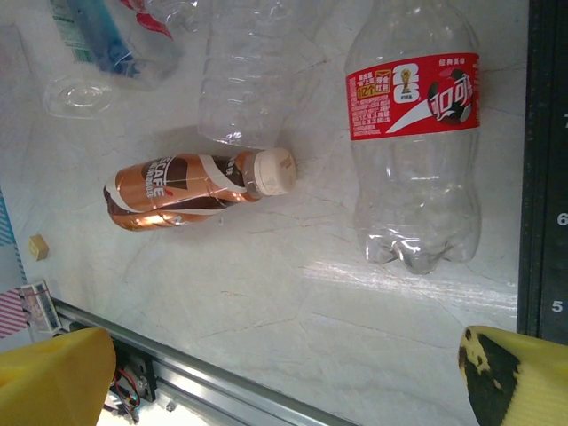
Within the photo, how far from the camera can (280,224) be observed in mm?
277

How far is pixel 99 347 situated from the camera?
0.088 metres

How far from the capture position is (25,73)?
1.463ft

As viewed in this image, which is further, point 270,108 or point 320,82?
point 270,108

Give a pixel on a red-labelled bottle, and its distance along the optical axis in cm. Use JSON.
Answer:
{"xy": [413, 133], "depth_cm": 14.9}

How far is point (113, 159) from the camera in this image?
38.4cm

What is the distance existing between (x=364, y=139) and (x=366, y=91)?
2.1 centimetres

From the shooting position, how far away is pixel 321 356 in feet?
0.938

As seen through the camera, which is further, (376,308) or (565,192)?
(376,308)

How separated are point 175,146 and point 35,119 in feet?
0.916

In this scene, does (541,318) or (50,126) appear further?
(50,126)

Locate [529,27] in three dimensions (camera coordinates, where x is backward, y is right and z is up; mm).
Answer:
(-135, 97, 73)

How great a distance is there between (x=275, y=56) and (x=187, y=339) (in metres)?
0.307

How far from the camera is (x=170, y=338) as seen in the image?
40.7 cm

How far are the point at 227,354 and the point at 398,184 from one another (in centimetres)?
27.2

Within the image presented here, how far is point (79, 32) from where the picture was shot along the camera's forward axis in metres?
0.276

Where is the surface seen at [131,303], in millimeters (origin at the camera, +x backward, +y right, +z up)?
(-439, -187, -113)

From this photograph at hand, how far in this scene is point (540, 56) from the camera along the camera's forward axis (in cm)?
13.3
